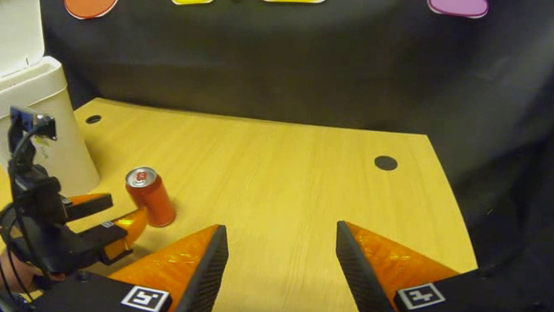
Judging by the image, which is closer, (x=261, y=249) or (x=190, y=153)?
(x=261, y=249)

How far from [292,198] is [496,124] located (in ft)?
2.062

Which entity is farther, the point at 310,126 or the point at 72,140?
the point at 310,126

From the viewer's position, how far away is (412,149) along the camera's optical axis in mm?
610

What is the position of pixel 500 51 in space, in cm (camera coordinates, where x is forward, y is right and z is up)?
(44.3, 54.9, 25.5)

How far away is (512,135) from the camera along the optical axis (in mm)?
600

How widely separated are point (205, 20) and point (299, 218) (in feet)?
1.655

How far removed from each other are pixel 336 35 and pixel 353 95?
17.4cm

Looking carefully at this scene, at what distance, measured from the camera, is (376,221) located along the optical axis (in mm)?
440

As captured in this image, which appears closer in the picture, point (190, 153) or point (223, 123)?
point (190, 153)

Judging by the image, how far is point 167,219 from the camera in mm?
421

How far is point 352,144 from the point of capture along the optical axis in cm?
63.9

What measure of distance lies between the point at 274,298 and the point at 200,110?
58.8cm

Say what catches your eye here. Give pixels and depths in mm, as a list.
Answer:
- counter (290, 192): 511 mm
- bin (68, 147): 387 mm
- can (150, 195): 372 mm

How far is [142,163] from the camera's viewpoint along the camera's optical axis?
0.560 meters

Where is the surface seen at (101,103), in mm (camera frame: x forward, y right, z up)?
(790, -620, 177)

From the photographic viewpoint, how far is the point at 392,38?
18.93 inches

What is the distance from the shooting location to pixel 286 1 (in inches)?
18.13
